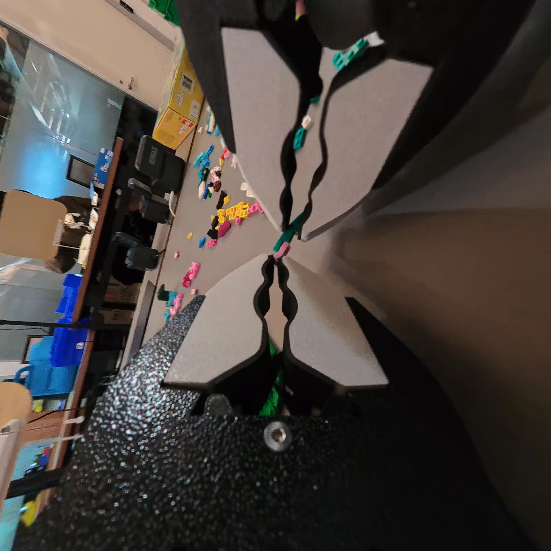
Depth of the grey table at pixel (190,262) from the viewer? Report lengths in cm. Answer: 37.0
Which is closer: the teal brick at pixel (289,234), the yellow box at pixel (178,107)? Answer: teal brick
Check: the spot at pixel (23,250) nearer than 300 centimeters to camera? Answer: Yes
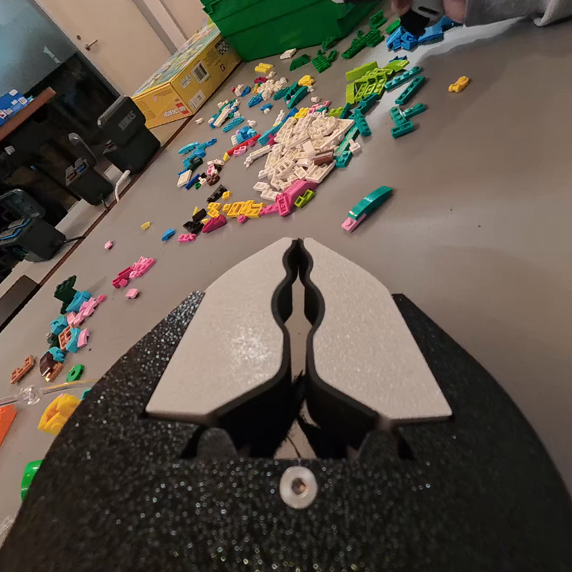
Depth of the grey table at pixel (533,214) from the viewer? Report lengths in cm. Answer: 15.3
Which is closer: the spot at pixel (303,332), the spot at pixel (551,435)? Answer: spot at pixel (551,435)
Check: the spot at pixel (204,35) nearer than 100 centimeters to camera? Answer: Yes
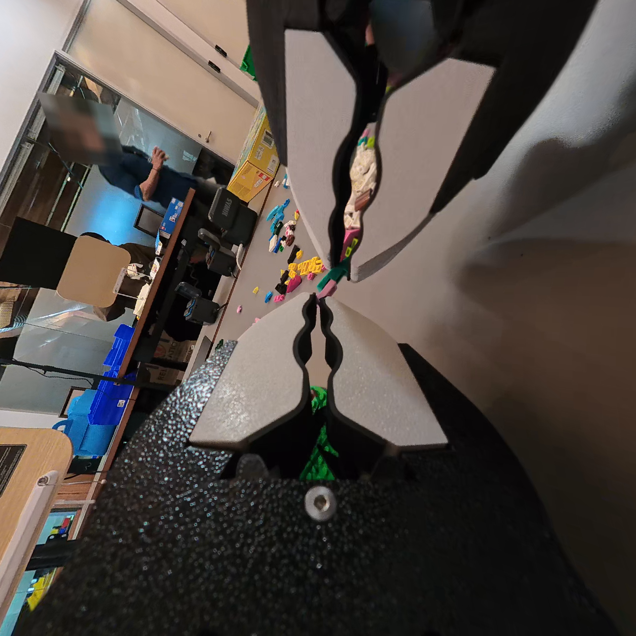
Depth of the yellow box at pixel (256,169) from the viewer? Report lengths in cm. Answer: 54.1
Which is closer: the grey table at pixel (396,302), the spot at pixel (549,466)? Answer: spot at pixel (549,466)
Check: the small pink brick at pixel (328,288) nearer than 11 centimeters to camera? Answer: No
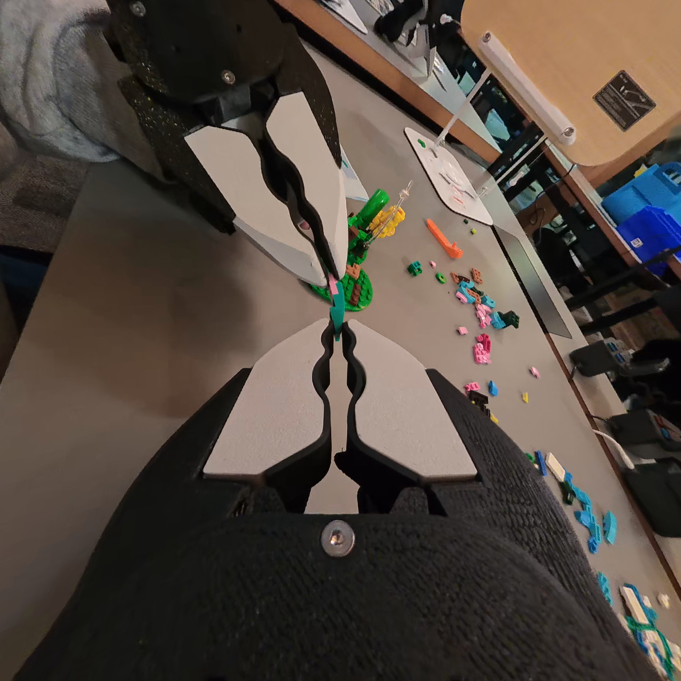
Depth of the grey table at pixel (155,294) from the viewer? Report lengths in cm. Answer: 17.4
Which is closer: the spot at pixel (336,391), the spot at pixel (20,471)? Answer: spot at pixel (20,471)
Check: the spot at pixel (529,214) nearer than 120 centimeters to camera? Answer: No
